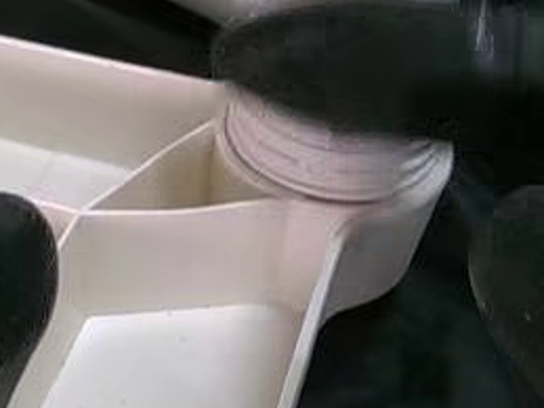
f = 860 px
What is the distance between the camera and pixel x=406, y=232 in cm? Just the number. Answer: 21.1
Straight-line distance, pixel x=406, y=232 to pixel x=358, y=350 in cm? Just the number. Answer: 4.0
Does pixel x=192, y=95 lie beyond 40 centimeters of the camera? True or false? Answer: false
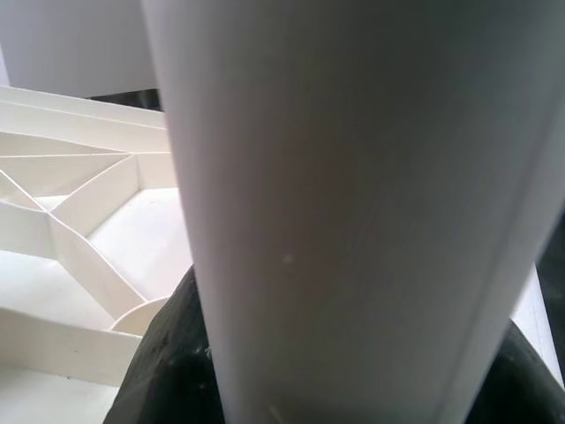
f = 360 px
What is the distance between the camera and pixel x=224, y=384 in cm? Just the number. Answer: 6.3
Straight-line distance, pixel x=224, y=384 to pixel x=35, y=255 in cm? Just the number. Answer: 20.6
Does pixel x=152, y=362 lie beyond 4 centimeters of the camera? True or false? Answer: true
